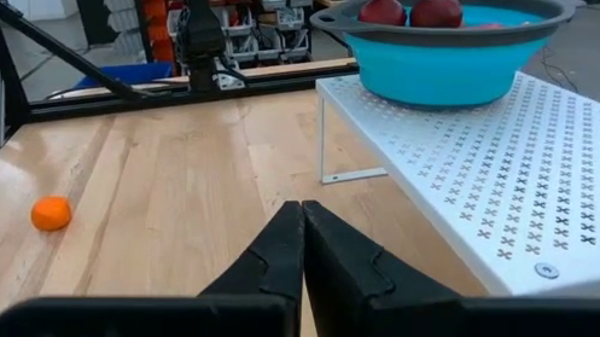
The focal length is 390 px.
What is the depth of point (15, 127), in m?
0.75
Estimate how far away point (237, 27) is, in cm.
236.5
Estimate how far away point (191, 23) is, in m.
0.71
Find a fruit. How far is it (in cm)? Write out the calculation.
Position in the image: (436, 10)
Endpoints: (411, 10), (461, 10)
Span in pixels = 461 - 411 = 50 px
True span ≈ 4.5 cm
Depth = focal length × true span / span in pixels = 390 × 4.5 / 50 = 35.1 cm
